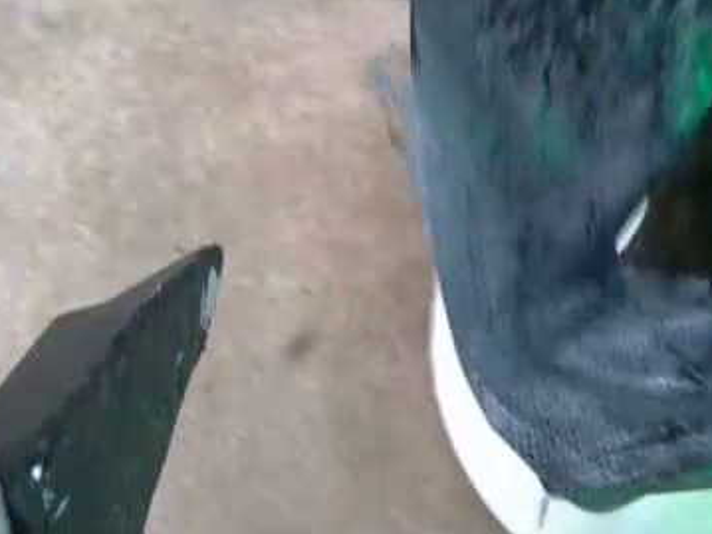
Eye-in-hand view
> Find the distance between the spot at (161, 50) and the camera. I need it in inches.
19.5 inches
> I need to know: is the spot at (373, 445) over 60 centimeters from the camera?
no
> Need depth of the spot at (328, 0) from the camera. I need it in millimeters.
545 millimeters
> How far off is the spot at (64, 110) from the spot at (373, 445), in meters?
0.275 meters
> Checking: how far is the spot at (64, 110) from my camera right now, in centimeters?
45.7 centimeters
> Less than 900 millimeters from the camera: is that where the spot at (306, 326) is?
yes
